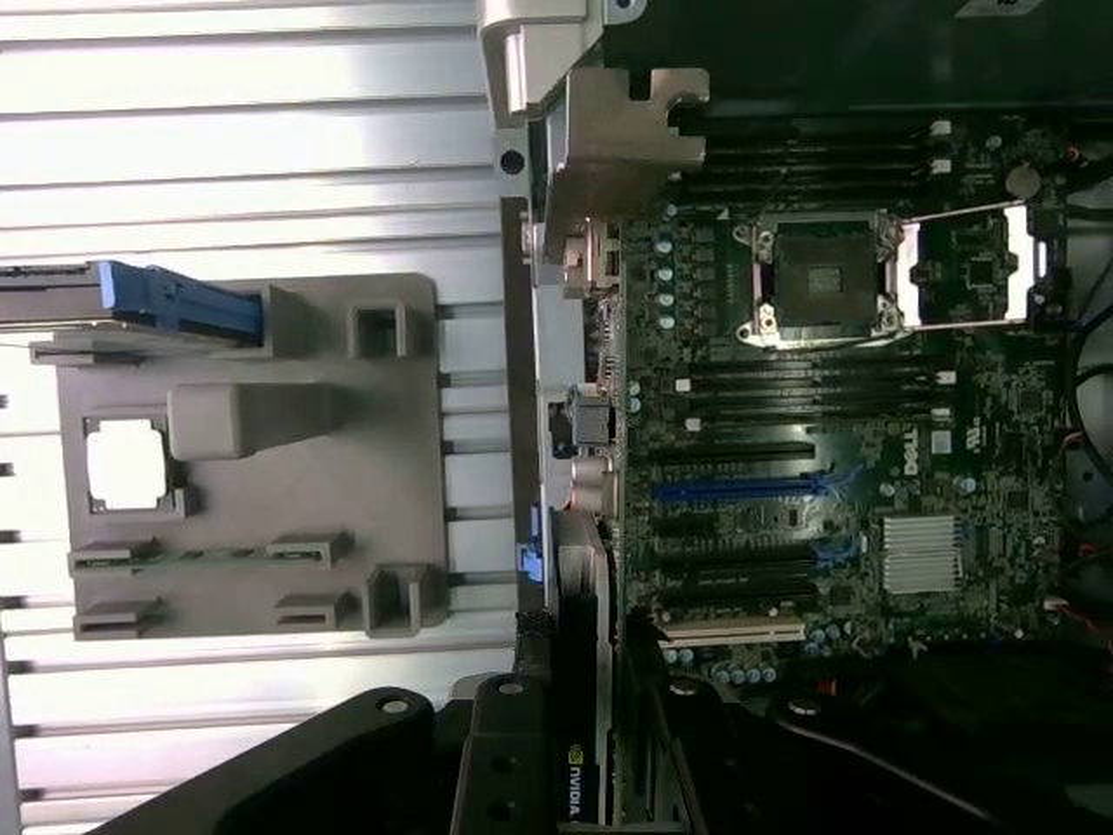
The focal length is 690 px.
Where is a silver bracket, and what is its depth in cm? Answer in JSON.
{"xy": [623, 155], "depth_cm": 11.5}
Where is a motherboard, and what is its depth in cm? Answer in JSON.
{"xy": [837, 313], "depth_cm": 38.4}
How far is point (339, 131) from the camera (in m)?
0.392
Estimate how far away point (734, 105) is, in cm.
36.6
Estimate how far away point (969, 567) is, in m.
0.398
